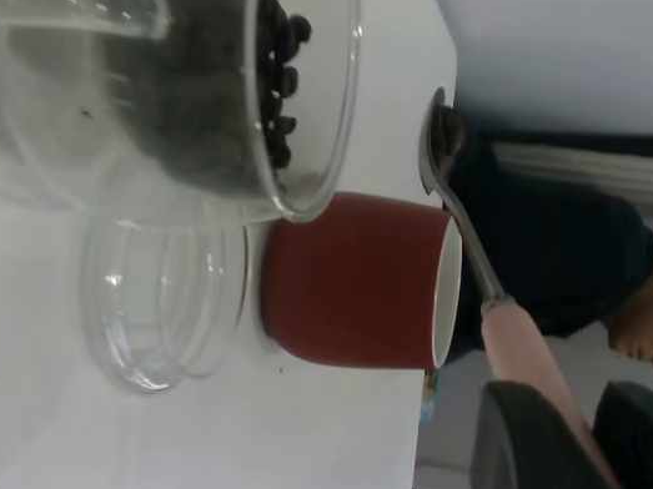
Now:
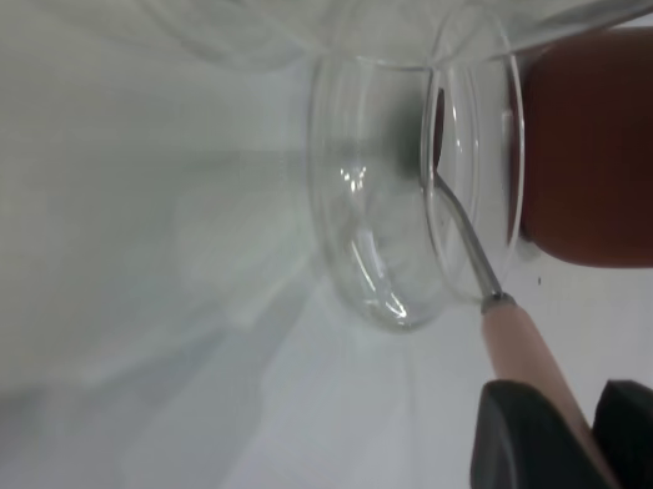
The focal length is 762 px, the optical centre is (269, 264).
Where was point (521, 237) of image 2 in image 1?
[265, 335]
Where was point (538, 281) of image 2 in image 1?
[280, 370]
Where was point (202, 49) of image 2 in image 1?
[3, 189]
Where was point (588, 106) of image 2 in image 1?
[308, 245]
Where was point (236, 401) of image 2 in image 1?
out of view
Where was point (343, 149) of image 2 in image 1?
[108, 260]
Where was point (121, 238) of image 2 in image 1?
out of view
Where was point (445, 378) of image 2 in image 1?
[181, 439]
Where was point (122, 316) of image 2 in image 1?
out of view
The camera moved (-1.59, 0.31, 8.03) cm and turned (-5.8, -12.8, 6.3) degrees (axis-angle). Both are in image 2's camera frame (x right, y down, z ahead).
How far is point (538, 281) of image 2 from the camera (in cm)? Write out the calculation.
In image 1: (280, 370)
Lens distortion: small
With the camera's turn undone = (280, 370) rotated by (5.8, 12.8, -6.3) degrees = (460, 283)
Disparity in x = 460 - 538 = -78 px
Pixels from centre = 460 - 269 = 191 px
Depth = (focal length · move right - pixels from centre · move ahead) / disparity = (762 · (-1.59) - 191 · 8.03) / (-78) = (-1211.58 - 1533.73) / (-78) = -2745.31 / (-78) = 35.2 cm
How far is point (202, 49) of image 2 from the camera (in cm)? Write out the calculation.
In image 1: (3, 189)
Lens distortion: small
With the camera's turn undone = (3, 189) rotated by (5.8, 12.8, -6.3) degrees = (170, 135)
Disparity in y = 135 - 49 = 86 px
Pixels from centre = 135 - 264 = -129 px
Depth = (focal length · move down - pixels from centre · move ahead) / disparity = (762 · 0.31 - (-129) · 8.03) / 86 = (236.22 - (-1035.87)) / 86 = 1272.09 / 86 = 14.8 cm
